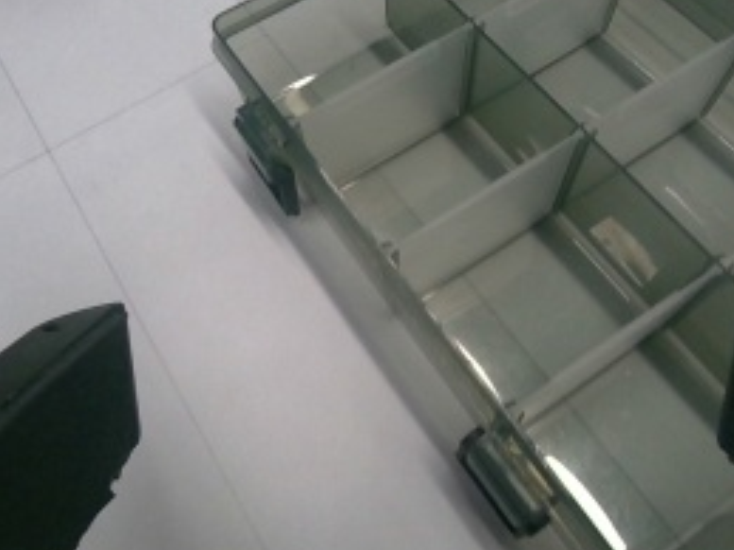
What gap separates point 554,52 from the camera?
220mm

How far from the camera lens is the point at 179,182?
0.709 ft

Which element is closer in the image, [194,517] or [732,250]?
[194,517]

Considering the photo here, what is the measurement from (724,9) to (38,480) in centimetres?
20.8

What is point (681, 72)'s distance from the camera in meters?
0.168

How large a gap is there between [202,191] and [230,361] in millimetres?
63

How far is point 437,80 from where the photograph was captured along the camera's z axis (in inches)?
7.58

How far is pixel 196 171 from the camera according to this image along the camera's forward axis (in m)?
0.218

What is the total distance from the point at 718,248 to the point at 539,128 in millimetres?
69

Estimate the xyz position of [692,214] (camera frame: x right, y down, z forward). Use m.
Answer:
(0.104, -0.019, 0.196)

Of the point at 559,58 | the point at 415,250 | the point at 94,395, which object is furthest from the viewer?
the point at 559,58

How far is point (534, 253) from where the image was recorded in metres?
0.193

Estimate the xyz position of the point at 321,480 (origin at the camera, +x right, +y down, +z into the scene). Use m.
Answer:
(-0.013, 0.058, 0.171)

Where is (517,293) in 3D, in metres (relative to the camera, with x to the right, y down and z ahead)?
(0.046, 0.006, 0.188)

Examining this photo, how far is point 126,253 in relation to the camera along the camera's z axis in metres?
0.206

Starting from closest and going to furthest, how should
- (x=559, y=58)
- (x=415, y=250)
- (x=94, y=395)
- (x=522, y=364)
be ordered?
(x=94, y=395) < (x=415, y=250) < (x=522, y=364) < (x=559, y=58)

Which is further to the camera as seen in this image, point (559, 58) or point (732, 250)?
point (559, 58)

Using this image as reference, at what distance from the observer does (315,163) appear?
0.541 feet

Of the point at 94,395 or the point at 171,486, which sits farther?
the point at 171,486

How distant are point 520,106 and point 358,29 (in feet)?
0.250

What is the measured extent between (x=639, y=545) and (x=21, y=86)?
263mm

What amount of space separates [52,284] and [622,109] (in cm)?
18.2

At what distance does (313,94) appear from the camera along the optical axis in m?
0.227
